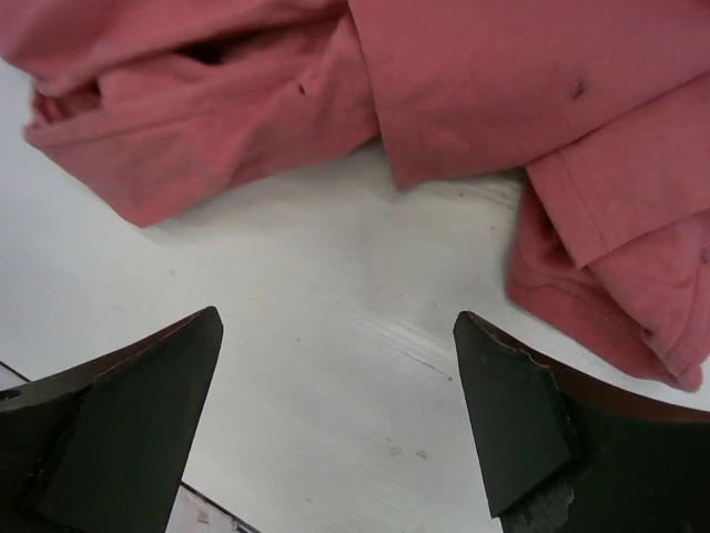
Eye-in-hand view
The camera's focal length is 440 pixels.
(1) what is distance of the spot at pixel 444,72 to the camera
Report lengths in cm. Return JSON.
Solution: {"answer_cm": 16}
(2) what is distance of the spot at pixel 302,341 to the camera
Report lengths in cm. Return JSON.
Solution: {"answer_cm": 26}
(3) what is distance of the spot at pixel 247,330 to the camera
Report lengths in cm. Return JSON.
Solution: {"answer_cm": 27}
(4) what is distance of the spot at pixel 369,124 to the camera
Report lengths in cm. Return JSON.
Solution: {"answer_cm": 19}
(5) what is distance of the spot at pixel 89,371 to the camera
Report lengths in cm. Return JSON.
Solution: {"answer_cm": 9}
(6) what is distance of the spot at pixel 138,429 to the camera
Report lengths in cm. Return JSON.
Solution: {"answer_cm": 9}
